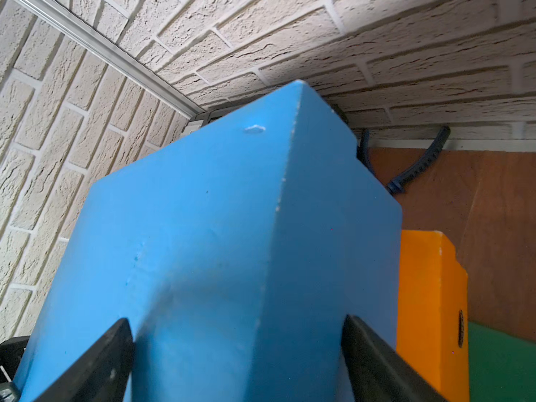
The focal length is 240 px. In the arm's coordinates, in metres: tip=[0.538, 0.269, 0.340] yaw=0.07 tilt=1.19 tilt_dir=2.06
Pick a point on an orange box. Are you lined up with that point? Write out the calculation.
Orange box: at (433, 279)
Going straight down, the gripper lands at: (242, 332)
Gap right in the picture ≈ 0.054 m
Gap up in the picture ≈ 0.026 m
Picture right, in the arm's axes = (cos(yaw), sin(yaw)) = (cos(0.07), sin(0.07)) = (0.998, 0.070)
Picture up, in the arm's axes = (-sin(yaw), cos(yaw)) = (-0.070, 0.998)
Move = gap right × picture right + gap up × picture up = 0.054 × (0.998, 0.070) + 0.026 × (-0.070, 0.998) = (0.052, 0.030) m
Target = tip + move = (0.538, 0.269) + (0.052, 0.030) = (0.590, 0.299) m
Distance to move = √(0.052² + 0.030²) = 0.060 m
Lined up (within 0.02 m)? 0.060 ≥ 0.02, so no
